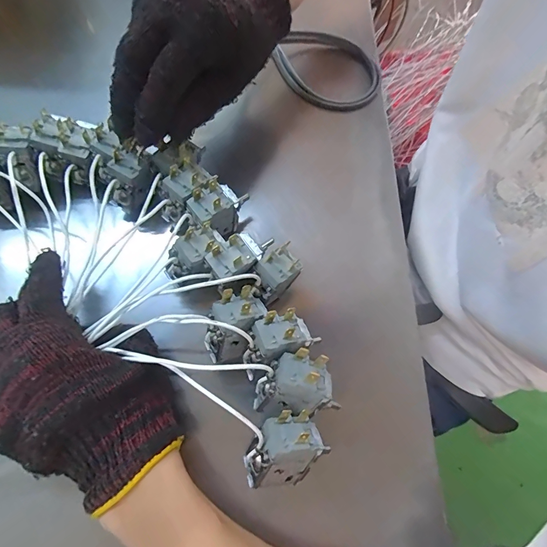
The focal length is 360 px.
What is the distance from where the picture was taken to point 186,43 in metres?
0.229

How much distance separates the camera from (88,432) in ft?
0.676

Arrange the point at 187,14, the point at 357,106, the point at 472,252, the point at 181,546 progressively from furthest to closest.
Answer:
the point at 357,106
the point at 472,252
the point at 187,14
the point at 181,546

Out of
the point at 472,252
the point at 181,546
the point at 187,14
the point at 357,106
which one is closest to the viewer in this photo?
the point at 181,546

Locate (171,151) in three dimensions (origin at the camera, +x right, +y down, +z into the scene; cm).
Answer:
(-7.8, -9.3, 27.5)

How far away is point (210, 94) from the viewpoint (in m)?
0.265

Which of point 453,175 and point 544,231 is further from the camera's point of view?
point 453,175

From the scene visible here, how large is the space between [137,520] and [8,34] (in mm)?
539

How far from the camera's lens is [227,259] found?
0.800ft

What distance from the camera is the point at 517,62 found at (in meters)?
0.261

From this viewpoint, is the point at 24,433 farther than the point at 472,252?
No

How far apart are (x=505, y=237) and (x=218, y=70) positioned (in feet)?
0.812

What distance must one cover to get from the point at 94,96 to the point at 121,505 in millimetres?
548

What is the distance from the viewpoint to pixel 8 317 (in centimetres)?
22.2

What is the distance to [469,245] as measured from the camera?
1.068ft

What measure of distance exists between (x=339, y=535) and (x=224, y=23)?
0.380 metres

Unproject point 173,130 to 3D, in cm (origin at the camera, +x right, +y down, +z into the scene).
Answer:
(-7.2, -10.2, 25.8)

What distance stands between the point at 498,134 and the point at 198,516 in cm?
34.3

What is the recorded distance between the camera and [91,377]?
8.13 inches

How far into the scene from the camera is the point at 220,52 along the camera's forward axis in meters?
0.246

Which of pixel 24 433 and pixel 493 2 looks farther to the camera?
pixel 493 2

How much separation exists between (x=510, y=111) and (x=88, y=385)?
350mm

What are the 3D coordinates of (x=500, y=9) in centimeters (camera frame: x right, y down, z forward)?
(16.1, -18.7, 25.5)
